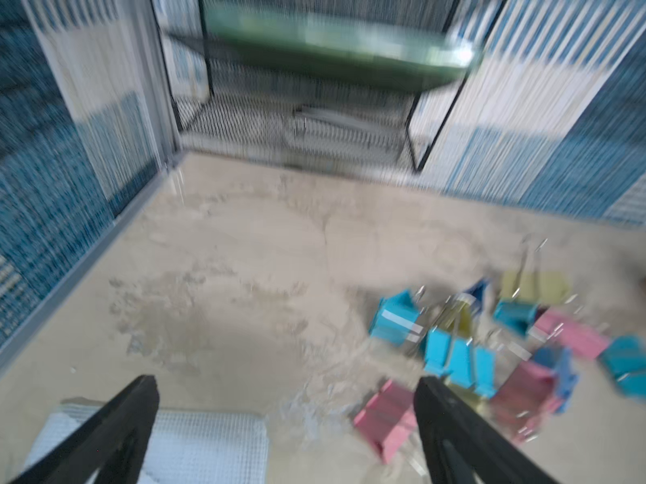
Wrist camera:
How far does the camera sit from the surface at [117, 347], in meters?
0.221 m
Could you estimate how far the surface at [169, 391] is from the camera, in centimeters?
20.8 cm
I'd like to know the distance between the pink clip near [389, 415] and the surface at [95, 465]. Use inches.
8.1 in
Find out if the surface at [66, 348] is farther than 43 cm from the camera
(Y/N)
N
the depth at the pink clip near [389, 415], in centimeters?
22.1 cm
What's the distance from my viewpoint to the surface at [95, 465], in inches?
2.4 in
